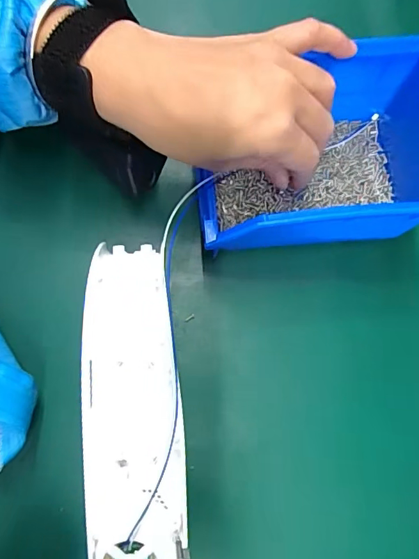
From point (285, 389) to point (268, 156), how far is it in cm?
14.1

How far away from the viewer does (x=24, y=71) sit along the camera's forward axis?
21.7 centimetres

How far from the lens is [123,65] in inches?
8.30

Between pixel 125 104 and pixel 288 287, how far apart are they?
0.150 meters

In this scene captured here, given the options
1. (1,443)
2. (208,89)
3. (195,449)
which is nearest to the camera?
(208,89)

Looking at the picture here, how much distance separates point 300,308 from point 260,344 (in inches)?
1.40

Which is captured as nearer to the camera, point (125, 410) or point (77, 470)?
point (125, 410)

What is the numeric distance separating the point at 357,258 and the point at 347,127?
0.094m

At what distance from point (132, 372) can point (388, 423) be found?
16.1 centimetres

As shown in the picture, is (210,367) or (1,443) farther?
(210,367)

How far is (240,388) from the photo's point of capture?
274 mm

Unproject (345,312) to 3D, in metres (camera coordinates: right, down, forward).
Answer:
(0.088, 0.021, 0.290)

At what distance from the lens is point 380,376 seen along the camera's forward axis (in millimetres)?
284

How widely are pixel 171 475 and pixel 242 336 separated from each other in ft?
0.304

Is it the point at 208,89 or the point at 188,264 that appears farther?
the point at 188,264

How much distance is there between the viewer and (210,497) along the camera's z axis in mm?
258

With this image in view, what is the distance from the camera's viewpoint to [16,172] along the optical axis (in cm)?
29.8

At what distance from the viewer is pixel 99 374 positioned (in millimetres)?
239

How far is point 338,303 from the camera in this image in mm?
291

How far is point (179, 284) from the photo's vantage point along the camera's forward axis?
0.942 feet

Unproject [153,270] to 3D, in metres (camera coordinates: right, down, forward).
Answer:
(-0.035, -0.006, 0.273)

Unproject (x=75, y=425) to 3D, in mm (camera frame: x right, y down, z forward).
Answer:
(-85, 92, 275)

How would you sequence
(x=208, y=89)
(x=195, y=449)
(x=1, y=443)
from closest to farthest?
1. (x=208, y=89)
2. (x=1, y=443)
3. (x=195, y=449)
